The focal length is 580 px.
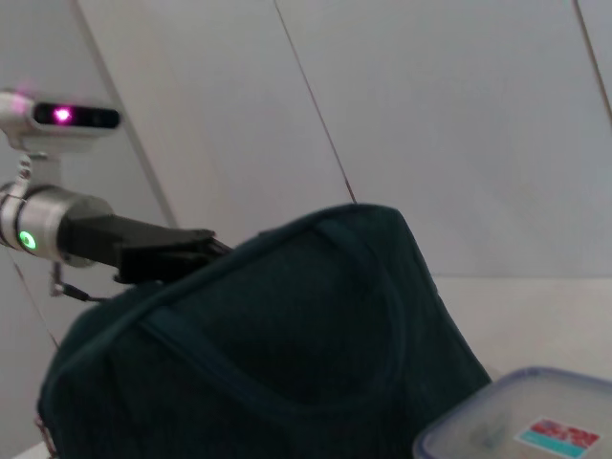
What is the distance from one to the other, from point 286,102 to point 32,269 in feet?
2.911

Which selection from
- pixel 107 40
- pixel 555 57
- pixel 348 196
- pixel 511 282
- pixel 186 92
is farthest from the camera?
pixel 107 40

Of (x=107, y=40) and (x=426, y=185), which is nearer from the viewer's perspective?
(x=426, y=185)

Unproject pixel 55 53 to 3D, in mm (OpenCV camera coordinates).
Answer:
(-623, -435, 1419)

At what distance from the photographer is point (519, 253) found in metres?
0.638

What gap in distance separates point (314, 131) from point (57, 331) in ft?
3.118

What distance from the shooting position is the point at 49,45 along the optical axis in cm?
141.3

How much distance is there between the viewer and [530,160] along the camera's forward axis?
0.580 metres

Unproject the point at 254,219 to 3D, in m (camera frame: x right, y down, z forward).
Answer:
(-0.110, -0.024, 1.094)

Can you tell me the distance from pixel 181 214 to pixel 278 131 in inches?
25.33

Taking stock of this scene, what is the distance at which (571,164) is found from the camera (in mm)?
550

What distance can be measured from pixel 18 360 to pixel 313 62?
42.53 inches

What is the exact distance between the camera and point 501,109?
579mm

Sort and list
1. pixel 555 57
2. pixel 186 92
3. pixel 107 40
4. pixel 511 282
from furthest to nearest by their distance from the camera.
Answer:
pixel 107 40 → pixel 186 92 → pixel 511 282 → pixel 555 57

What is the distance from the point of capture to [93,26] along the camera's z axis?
1.392 metres

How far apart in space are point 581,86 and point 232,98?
23.11 inches

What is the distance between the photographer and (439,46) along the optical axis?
1.966 feet

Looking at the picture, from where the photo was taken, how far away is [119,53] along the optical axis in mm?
1320

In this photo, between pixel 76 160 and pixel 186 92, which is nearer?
pixel 186 92

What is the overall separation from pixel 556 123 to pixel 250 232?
2.295ft

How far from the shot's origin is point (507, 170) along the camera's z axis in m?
0.604

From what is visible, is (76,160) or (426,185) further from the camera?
(76,160)

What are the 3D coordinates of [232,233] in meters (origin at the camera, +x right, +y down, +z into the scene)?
(-0.168, 0.004, 1.218)
